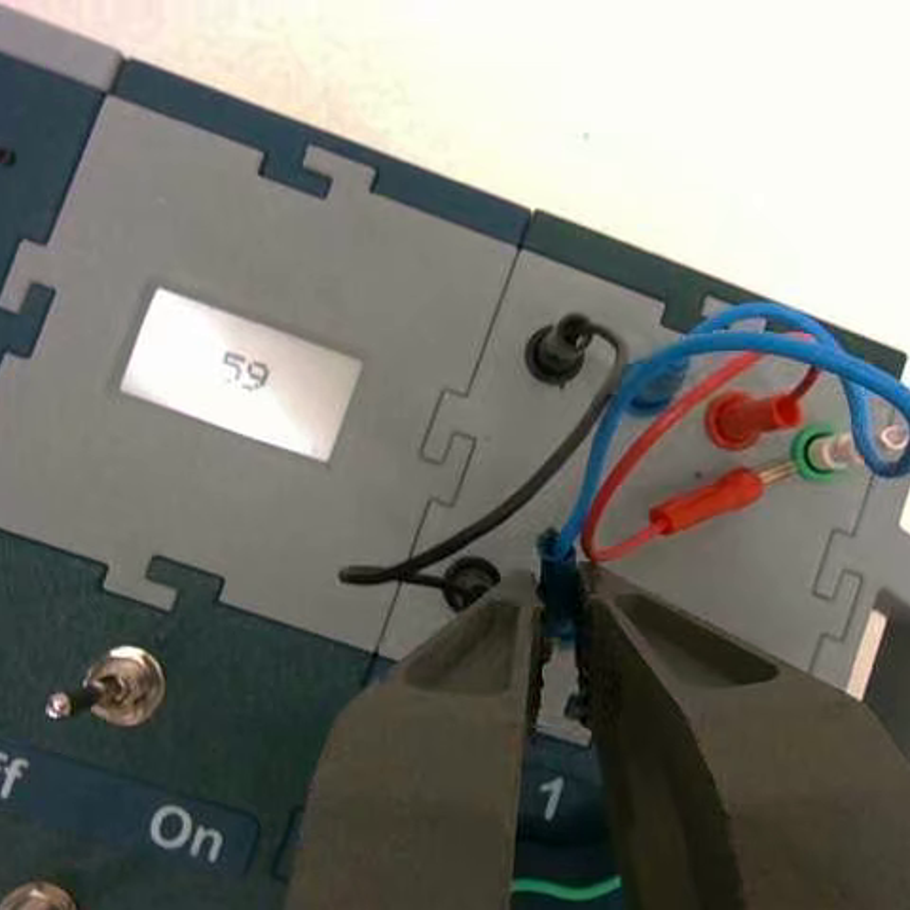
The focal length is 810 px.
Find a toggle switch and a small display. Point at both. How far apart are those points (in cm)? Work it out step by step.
Toggle switch: at (120, 689), depth ≈ 17.3 cm
Small display: at (243, 372), depth ≈ 18.5 cm
Gap across the image ≈ 7.3 cm
Depth gap = 18.5 - 17.3 = 1.2 cm
Total distance = √(gap across the image² + depth gap²) = √(7.3² + 1.2²) = 7.4 cm
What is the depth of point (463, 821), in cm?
6.9
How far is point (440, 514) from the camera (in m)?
0.188
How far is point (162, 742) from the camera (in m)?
0.179
